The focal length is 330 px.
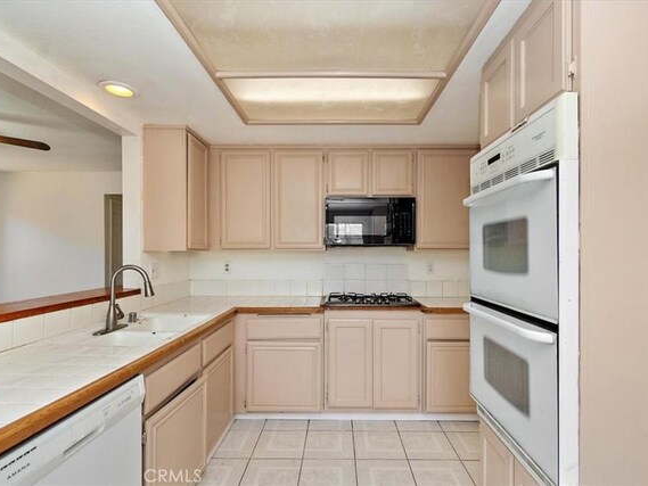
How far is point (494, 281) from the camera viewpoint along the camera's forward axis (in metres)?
1.30

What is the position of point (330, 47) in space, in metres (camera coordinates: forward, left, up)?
(1.60, -0.04, 0.94)

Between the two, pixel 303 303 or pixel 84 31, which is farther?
pixel 303 303

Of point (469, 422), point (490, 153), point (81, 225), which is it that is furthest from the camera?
point (81, 225)

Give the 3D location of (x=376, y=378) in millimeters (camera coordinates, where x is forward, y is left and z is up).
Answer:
(2481, -396, -1013)

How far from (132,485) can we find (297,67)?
6.52ft

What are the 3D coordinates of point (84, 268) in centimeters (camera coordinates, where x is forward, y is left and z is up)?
(420, 296, -31)

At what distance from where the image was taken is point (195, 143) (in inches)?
99.9

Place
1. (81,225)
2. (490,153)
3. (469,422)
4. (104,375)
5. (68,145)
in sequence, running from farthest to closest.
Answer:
(81,225) → (68,145) → (469,422) → (490,153) → (104,375)

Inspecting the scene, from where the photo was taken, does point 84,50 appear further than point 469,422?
No

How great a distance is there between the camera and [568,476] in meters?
0.93

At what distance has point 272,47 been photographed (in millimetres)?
1625

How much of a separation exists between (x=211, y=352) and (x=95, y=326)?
24.5 inches

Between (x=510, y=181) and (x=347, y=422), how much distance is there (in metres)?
2.13

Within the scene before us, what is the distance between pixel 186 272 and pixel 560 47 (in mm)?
2945

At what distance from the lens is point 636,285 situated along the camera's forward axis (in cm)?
92

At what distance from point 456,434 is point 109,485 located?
83.2 inches

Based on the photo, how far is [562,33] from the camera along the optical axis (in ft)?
3.19

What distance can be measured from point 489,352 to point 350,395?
1.41 m

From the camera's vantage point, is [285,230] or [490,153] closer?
[490,153]

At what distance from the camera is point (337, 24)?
4.74 feet

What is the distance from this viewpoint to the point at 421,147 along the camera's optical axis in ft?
9.03

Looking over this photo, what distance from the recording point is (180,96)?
1893 millimetres
